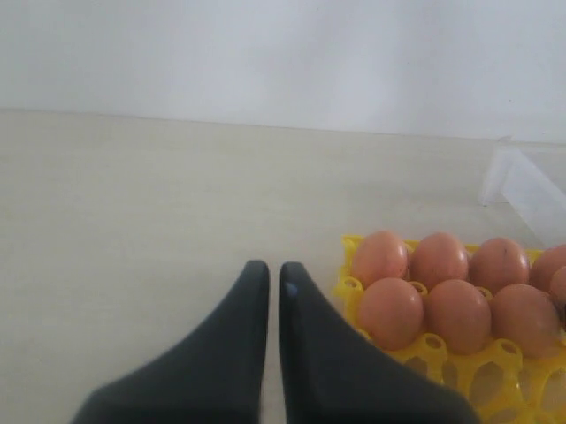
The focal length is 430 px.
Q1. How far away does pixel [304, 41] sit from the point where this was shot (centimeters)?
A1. ~60.5 cm

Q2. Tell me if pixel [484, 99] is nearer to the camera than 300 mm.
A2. no

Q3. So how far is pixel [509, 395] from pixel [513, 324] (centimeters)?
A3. ~4.5 cm

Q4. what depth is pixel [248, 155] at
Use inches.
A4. ~23.6 in

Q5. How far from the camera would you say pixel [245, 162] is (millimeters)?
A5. ~579 mm

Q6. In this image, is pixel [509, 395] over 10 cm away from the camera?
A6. yes

